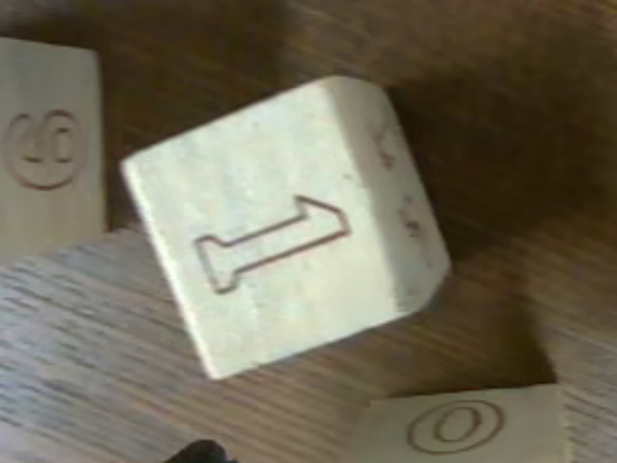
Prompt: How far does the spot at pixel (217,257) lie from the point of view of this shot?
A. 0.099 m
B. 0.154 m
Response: A.

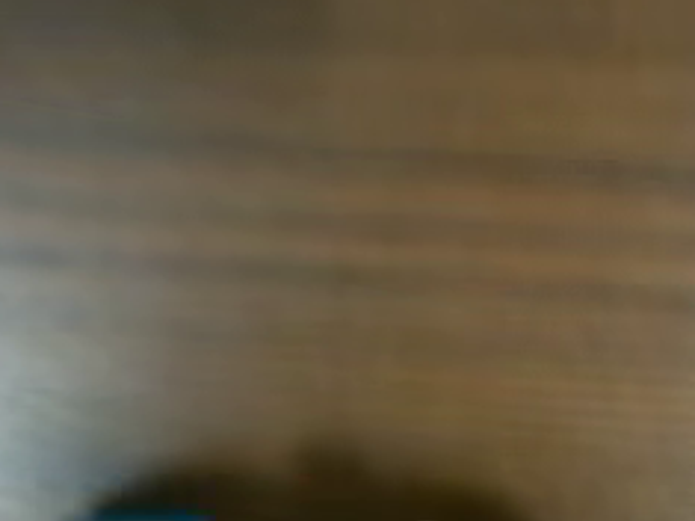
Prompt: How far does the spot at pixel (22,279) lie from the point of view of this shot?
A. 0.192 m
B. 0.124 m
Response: A.

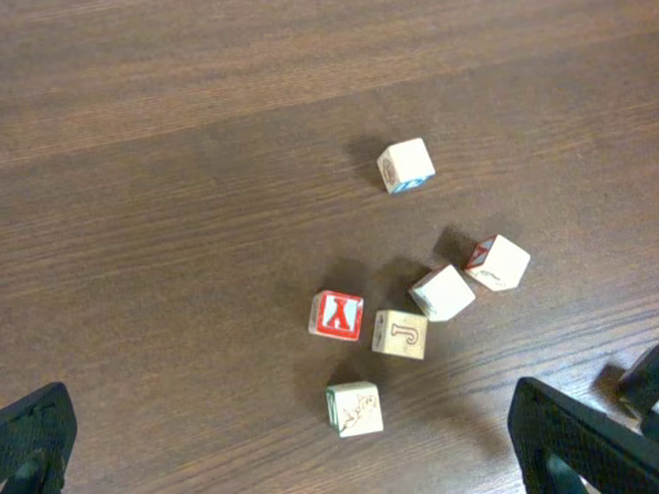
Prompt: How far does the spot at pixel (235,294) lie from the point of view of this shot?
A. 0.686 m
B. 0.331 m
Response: B.

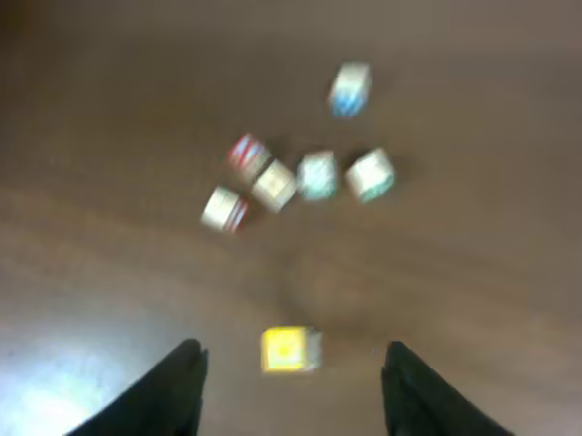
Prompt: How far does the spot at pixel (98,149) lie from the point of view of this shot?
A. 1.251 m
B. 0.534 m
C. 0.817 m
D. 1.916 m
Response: B.

